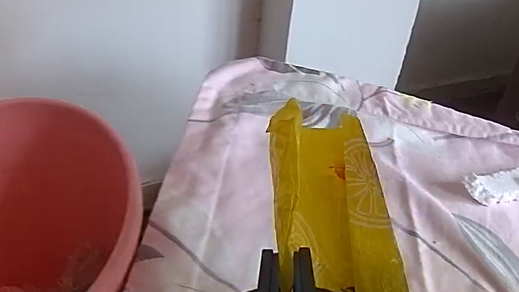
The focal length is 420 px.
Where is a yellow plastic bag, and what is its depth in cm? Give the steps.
Location: (329, 200)
Edges: (276, 237), (390, 227)
Apparent span = sqrt((390 - 276)^2 + (237 - 227)^2) = 114 px
Physical span: about 3.5 cm
Distance from the camera = focal length * physical span / apparent span = 420 * 3.5 / 114 = 12.9 cm
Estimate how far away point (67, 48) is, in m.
0.58
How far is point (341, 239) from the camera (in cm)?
12.7
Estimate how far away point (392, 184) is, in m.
0.31
